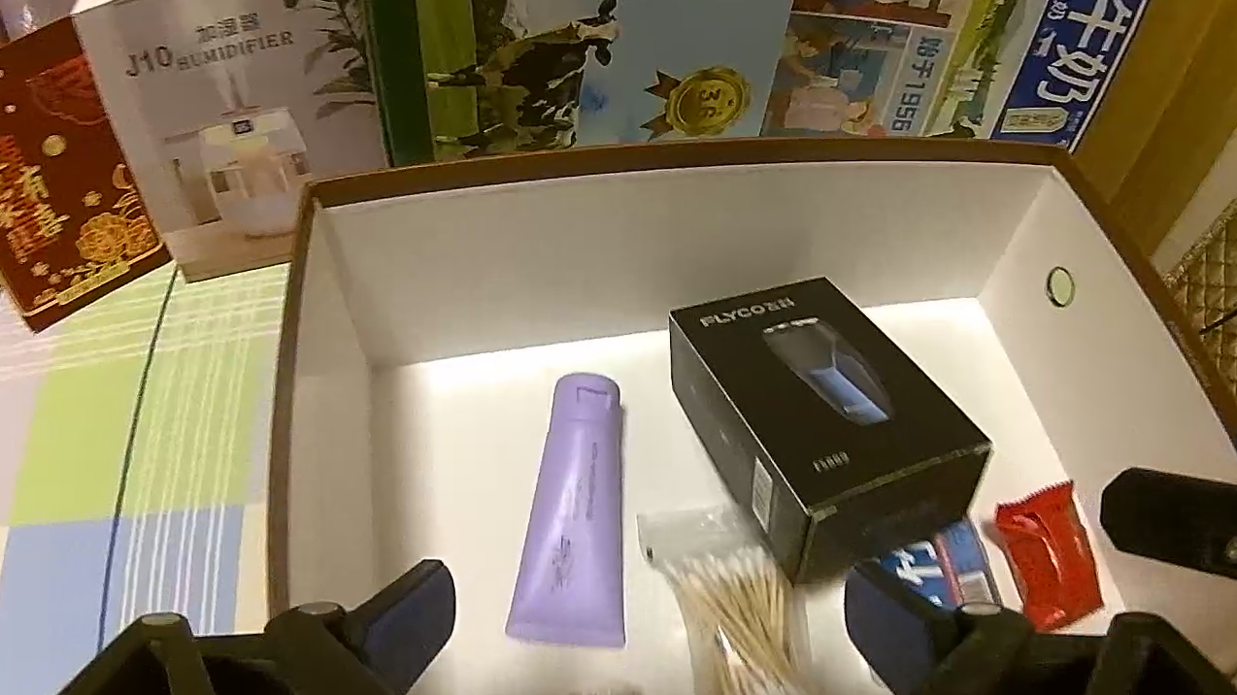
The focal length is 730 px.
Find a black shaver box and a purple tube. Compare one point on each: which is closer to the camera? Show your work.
Black shaver box: at (826, 431), depth ~ 24.9 cm
Purple tube: at (571, 509), depth ~ 28.0 cm
Depths: 24.9 < 28.0
Closer to the camera: black shaver box
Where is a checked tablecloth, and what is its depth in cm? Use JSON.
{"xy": [88, 412], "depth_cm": 29.7}
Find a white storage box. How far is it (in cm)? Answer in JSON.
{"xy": [1011, 247], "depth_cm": 35.5}
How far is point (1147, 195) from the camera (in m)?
0.74
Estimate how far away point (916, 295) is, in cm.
37.8
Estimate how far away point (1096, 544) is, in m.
0.31
